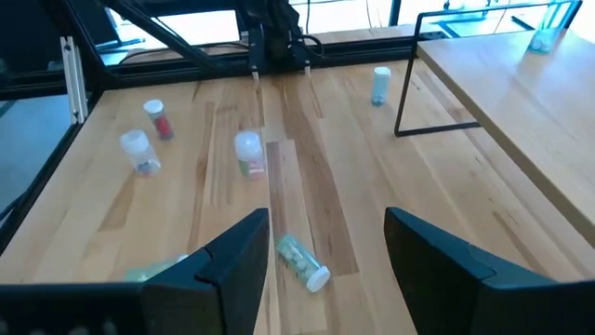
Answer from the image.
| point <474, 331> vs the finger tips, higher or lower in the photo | lower |
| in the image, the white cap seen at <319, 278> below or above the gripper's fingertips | below |
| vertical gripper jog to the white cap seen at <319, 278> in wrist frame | down 150 mm |
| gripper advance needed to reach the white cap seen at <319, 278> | 144 mm |
